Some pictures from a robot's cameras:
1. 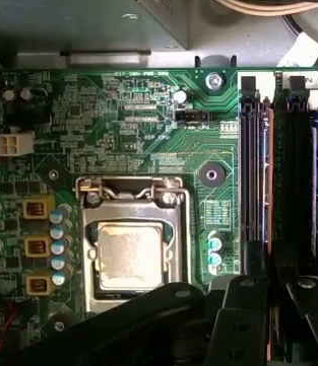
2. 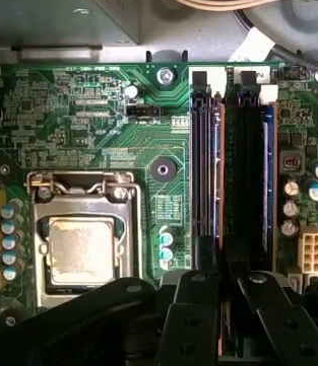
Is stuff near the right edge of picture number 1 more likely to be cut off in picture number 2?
No.
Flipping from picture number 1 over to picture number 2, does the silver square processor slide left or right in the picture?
Left.
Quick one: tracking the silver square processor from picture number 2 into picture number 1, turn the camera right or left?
Right.
